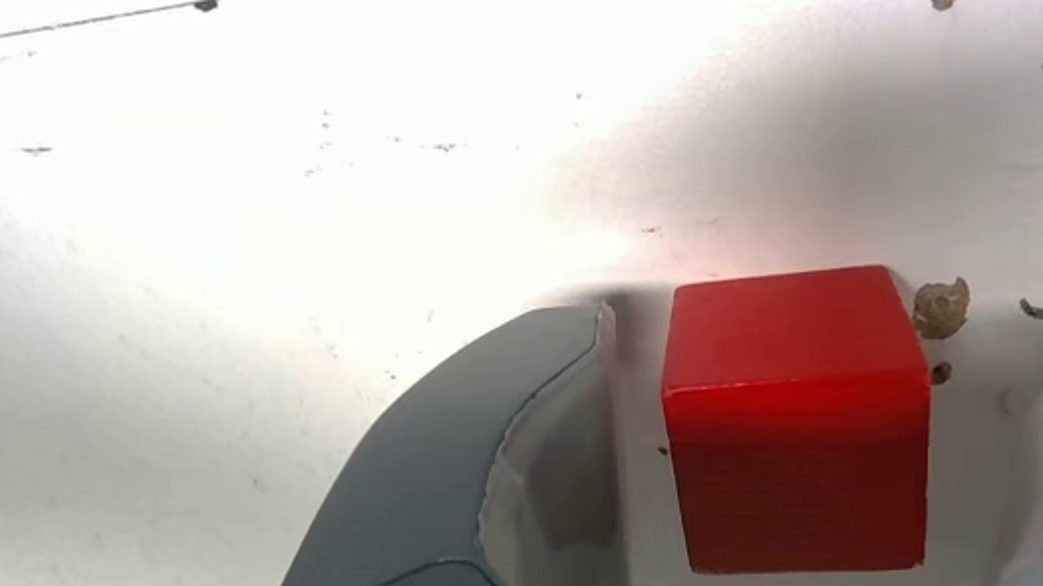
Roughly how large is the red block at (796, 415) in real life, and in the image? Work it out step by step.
True size ≈ 5.4 cm
Edge pixels: (796, 275), (796, 571)
Size in the image = 571 − 275 = 296 px
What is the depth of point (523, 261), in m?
0.156
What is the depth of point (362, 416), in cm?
18.1
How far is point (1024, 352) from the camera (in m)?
0.151
